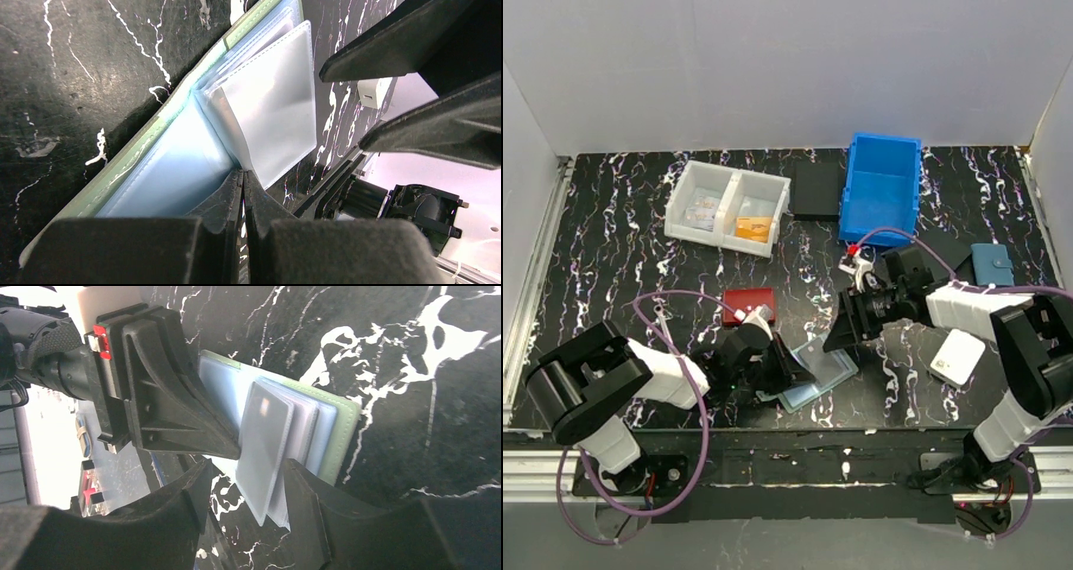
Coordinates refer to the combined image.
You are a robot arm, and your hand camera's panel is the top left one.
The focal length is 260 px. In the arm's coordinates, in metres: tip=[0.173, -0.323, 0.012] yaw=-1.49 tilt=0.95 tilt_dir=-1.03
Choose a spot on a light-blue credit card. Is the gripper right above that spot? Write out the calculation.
Light-blue credit card: at (167, 171)
Where the gripper would land: (235, 172)
Gap right in the image ≈ -0.048 m
Gap up in the image ≈ 0.030 m
Image right, in the arm's axes = (cos(yaw), sin(yaw)) = (cos(-1.49), sin(-1.49)) = (0.081, -0.997)
Image up, in the arm's axes = (-sin(yaw), cos(yaw)) = (0.997, 0.081)
Move = gap right · image right + gap up · image up = -0.048 · (0.081, -0.997) + 0.030 · (0.997, 0.081) = (0.026, 0.050) m
Target = tip + move = (0.173, -0.323) + (0.026, 0.050) = (0.199, -0.273) m
Distance to move = √(0.026² + 0.050²) = 0.056 m
Lined up (within 0.02 m)? 0.056 ≥ 0.02, so no
